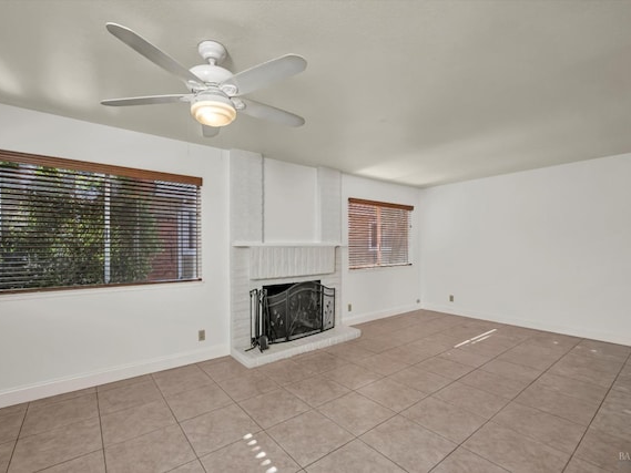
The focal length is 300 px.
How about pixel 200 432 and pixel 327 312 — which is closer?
pixel 200 432

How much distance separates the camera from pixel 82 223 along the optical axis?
278 cm

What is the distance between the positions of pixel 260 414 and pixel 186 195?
2429mm

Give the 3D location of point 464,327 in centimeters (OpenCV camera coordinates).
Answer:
(240, 148, 500)

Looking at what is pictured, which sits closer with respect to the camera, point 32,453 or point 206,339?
point 32,453

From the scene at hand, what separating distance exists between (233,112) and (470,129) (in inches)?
99.4

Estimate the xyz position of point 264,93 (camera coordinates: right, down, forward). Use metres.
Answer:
(-0.40, -1.11, 2.30)

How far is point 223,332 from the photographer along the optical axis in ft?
12.0

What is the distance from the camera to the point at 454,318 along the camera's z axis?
557cm

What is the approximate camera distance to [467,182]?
5710 millimetres

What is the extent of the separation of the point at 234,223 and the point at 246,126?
123cm

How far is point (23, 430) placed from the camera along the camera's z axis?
7.09 ft

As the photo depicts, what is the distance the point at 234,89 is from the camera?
1668 mm

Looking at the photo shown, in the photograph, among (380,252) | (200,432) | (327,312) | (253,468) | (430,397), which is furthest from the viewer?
(380,252)

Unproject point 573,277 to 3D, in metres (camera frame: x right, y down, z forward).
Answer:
(3.75, 0.60, 4.54)

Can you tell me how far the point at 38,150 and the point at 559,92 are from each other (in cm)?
438

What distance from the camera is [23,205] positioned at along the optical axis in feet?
8.27

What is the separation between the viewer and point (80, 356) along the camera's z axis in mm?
2753

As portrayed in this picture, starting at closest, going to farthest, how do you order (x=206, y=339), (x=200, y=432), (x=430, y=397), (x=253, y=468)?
1. (x=253, y=468)
2. (x=200, y=432)
3. (x=430, y=397)
4. (x=206, y=339)

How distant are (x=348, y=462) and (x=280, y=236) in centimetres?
283

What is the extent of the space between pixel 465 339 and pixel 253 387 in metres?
3.12

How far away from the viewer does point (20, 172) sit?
98.8 inches

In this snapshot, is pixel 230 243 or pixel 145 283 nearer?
pixel 145 283
